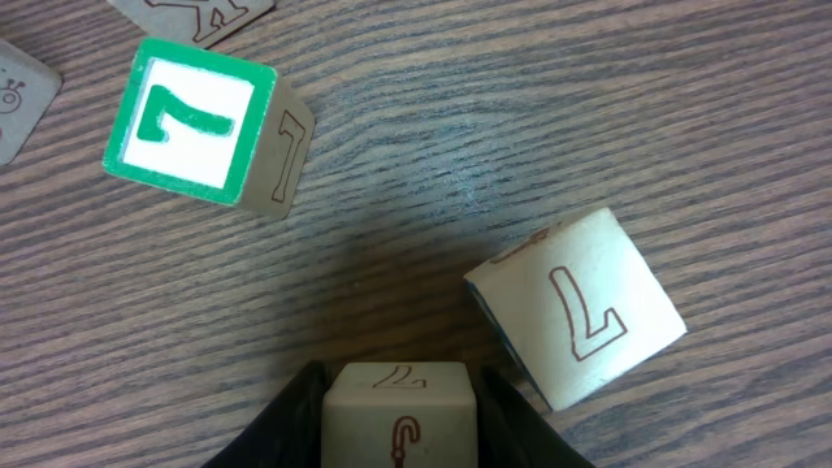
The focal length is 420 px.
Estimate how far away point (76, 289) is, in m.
0.11
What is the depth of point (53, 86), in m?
0.11
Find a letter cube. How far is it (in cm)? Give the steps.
Pixel: (212, 135)
Edge pixels: (194, 197), (231, 57)
Span in pixels = √((231 - 194)² + (197 - 57)²) = 145 px
Actual span ≈ 2.9 cm
Distance = focal length · actual span / span in pixels = 420 · 2.9 / 145 = 8.4 cm
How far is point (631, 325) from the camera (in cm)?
7.7
